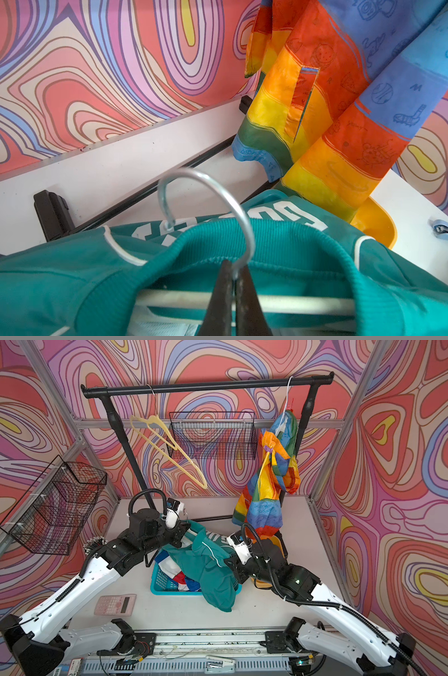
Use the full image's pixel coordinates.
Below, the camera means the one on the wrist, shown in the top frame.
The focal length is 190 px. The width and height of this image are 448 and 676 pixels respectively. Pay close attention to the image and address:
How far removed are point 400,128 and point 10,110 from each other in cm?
64.9

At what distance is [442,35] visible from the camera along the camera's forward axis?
0.141 metres

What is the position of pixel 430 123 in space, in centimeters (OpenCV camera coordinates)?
(56.5, -11.4, 48.6)

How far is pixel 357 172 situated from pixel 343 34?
0.513 ft

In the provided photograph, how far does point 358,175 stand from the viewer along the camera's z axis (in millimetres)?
240

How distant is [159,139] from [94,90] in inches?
7.00

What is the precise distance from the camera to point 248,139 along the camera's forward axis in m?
0.374

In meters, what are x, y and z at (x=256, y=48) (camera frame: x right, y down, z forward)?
(0.090, -0.303, 0.504)

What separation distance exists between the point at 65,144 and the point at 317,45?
0.586 m

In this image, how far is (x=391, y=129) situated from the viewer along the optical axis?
0.193 metres

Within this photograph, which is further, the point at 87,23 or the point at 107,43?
the point at 107,43

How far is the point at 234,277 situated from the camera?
82 millimetres

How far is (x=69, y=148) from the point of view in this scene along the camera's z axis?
504 mm

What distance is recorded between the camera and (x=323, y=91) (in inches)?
10.23

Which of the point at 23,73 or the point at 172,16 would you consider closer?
the point at 23,73

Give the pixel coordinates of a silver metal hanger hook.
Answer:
(193, 173)

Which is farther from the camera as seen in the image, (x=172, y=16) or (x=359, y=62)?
(x=172, y=16)

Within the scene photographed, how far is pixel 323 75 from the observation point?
24.7cm
